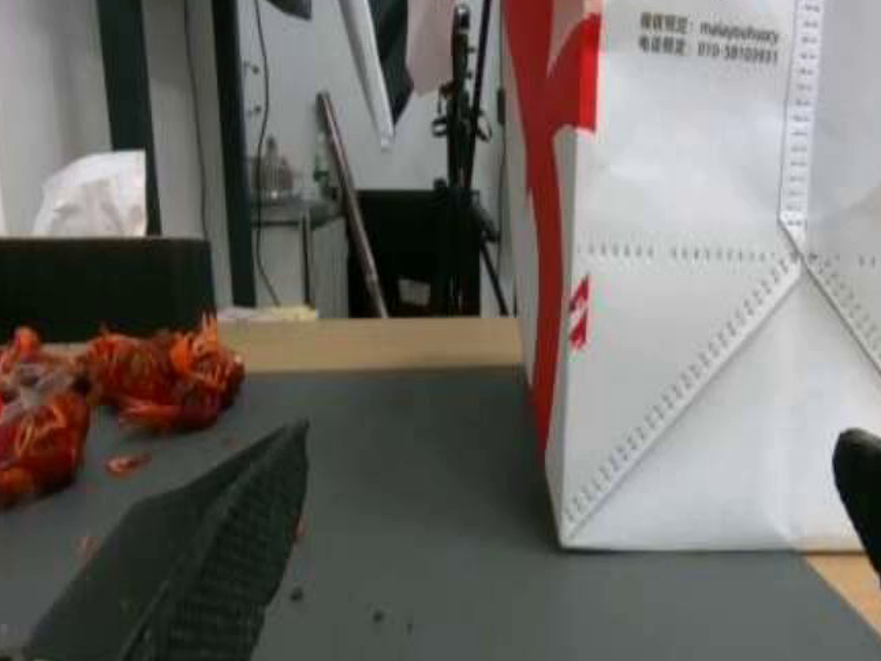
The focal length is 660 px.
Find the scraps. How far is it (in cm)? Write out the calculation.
Pixel: (159, 369)
Edge pixels: (90, 390), (243, 370)
Apparent span = sqrt((243 - 90)**2 + (390 - 370)**2) = 154 px
Real span ~ 10.3 cm
Distance = focal length * real span / apparent span = 660 * 10.3 / 154 = 44.1 cm
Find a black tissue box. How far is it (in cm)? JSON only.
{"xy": [62, 282], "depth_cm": 64.4}
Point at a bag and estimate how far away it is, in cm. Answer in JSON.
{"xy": [814, 200], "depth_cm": 25.6}
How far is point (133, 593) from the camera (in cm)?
7.8
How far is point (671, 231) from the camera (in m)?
0.26
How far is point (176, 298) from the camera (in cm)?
67.7
